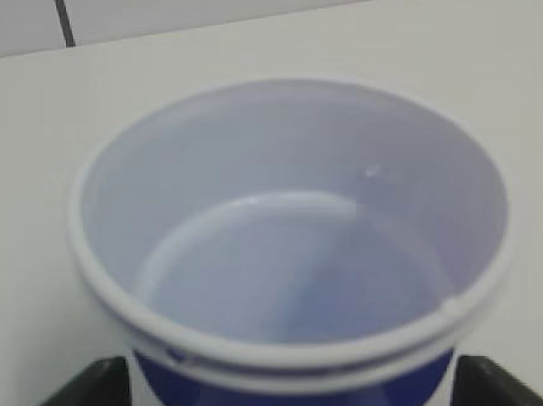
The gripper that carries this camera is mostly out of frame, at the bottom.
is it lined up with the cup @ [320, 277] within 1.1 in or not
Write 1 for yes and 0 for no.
1
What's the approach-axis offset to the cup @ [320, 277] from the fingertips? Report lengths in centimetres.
2.8 cm
